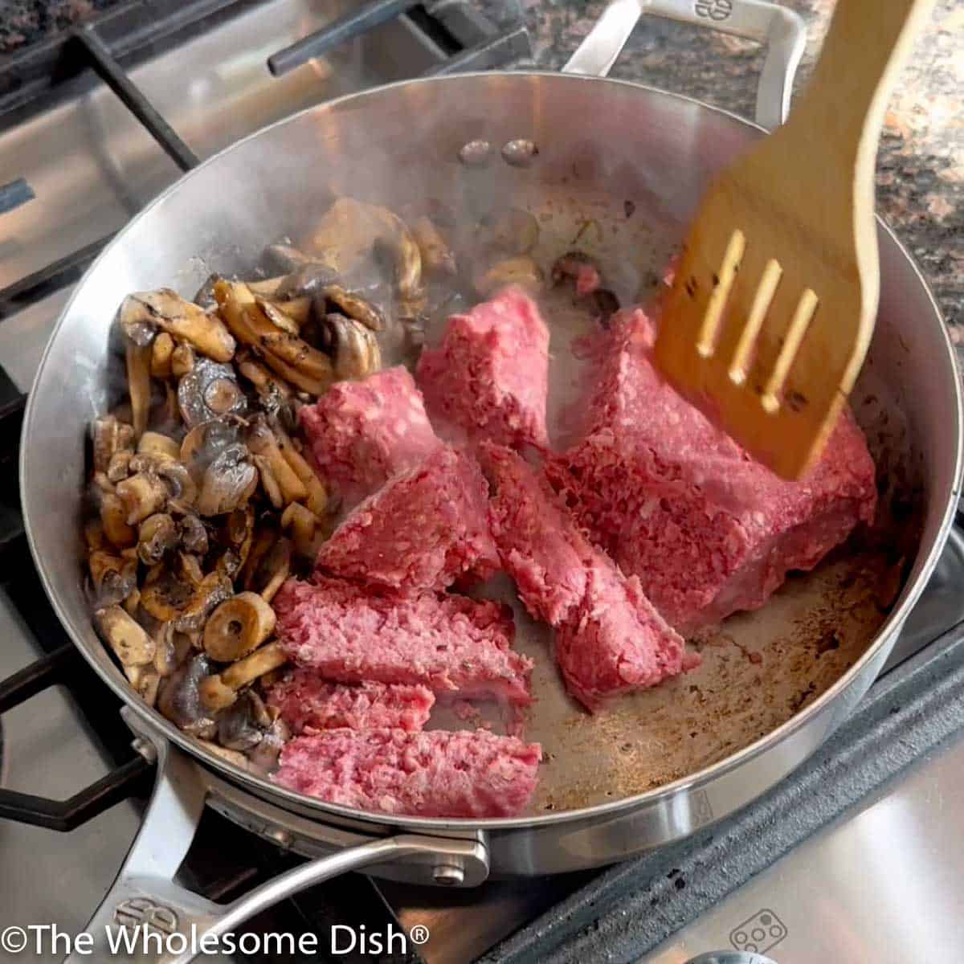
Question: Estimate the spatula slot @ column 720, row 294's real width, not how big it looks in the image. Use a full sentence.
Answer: The spatula slot @ column 720, row 294 is roughly 0.2 inches across.

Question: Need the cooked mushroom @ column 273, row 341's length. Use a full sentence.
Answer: Taking its longest dimension, the cooked mushroom @ column 273, row 341 measures about 2.0 inches.

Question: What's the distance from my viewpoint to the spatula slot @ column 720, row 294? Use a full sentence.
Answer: The estimated depth of the spatula slot @ column 720, row 294 from the camera is 19.4 inches.

